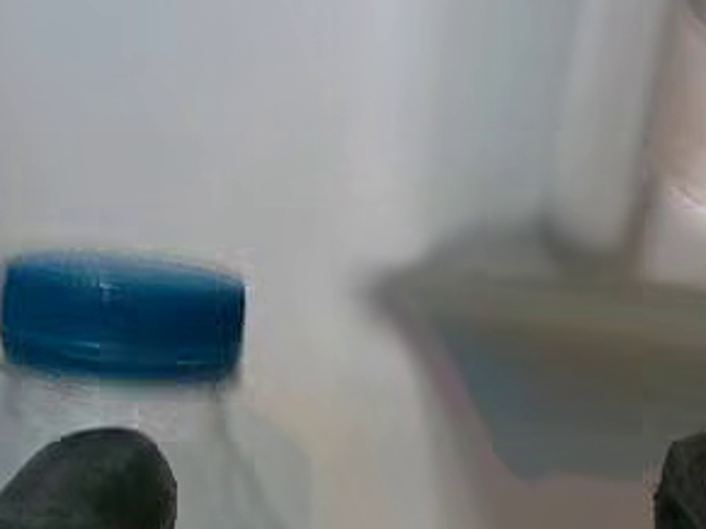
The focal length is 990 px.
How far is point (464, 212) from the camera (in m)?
0.171
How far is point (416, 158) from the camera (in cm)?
16.9
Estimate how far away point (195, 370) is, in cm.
12.2
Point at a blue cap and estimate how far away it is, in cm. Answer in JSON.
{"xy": [107, 316], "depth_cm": 11.4}
